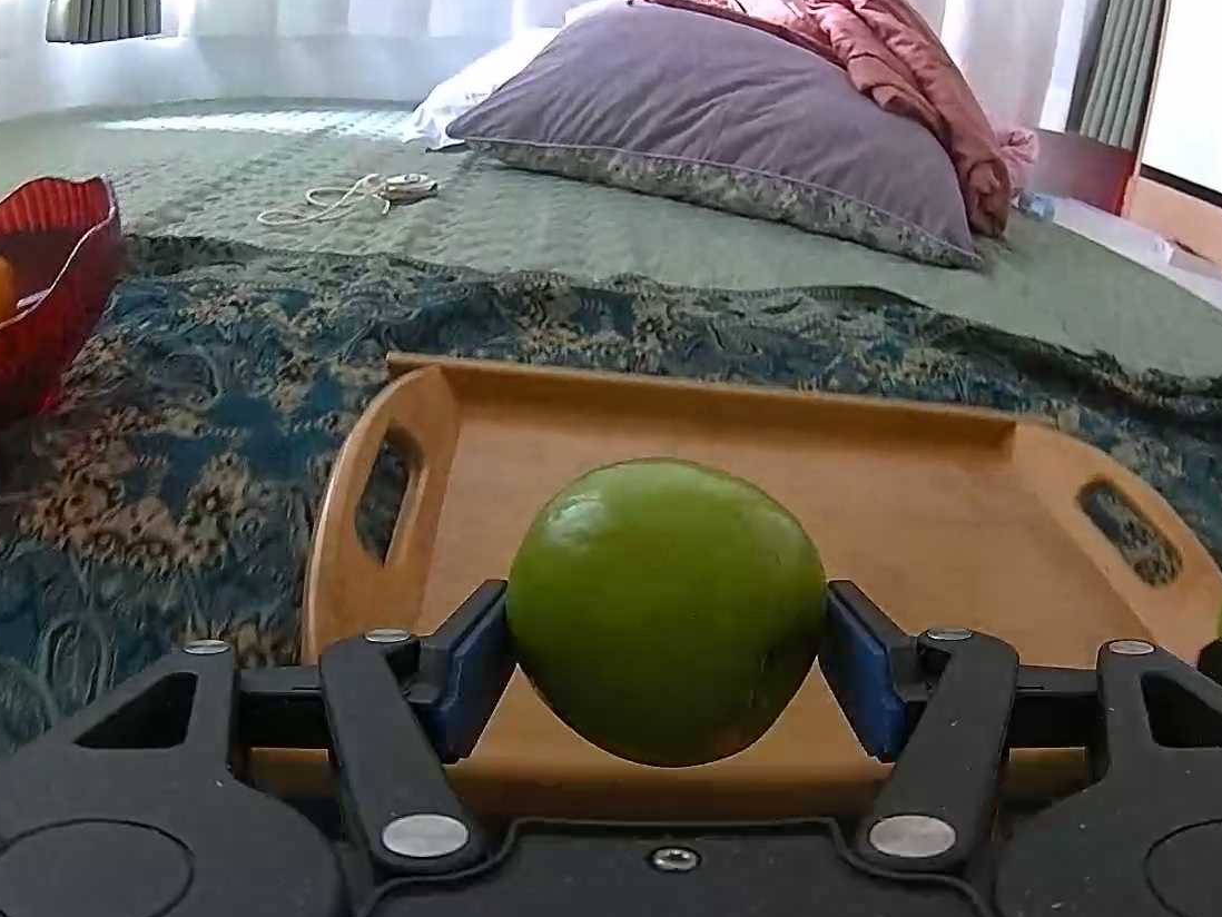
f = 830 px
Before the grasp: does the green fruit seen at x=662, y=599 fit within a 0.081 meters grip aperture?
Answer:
Yes.
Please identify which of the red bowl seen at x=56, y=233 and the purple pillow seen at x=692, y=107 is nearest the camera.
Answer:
The red bowl.
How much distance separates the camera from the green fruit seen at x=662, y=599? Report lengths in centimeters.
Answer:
12.1 centimeters.
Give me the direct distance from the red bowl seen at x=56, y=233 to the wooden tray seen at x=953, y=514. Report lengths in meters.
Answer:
0.531 meters.
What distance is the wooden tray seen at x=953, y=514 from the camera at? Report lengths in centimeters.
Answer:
37.5 centimeters.
